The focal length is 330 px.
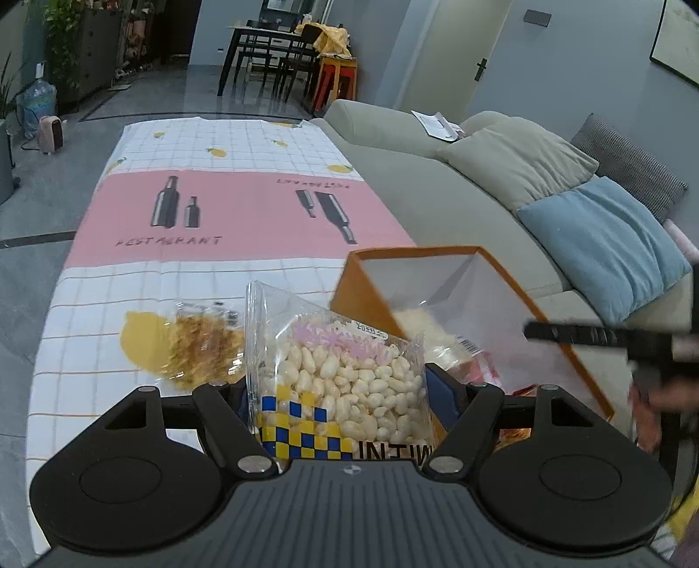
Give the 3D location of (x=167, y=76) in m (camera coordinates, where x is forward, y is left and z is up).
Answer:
(2.748, 2.170, 2.588)

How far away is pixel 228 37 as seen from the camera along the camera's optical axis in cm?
304.3

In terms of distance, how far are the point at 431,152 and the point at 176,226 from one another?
94.6 cm

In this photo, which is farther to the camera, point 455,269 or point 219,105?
point 219,105

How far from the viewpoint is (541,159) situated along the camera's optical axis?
0.83 m

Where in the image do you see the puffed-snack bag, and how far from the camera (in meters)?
(345, 376), 0.124 meters

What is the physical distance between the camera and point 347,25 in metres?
2.45

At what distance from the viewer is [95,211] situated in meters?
0.40

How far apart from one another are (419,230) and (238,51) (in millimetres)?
3598

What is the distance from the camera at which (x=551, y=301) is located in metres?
0.57

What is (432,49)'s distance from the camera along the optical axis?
75.33 inches

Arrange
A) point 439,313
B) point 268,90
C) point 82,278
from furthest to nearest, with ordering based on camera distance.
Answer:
1. point 268,90
2. point 439,313
3. point 82,278

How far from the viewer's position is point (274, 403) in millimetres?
109

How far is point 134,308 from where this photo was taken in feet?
1.01

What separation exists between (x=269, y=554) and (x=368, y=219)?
1.892 feet

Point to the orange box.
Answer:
(568, 350)

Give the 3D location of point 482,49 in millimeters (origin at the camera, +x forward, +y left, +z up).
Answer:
(1930, -1067, 2000)

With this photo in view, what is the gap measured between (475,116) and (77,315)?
1.48 m

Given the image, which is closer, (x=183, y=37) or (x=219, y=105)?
(x=219, y=105)
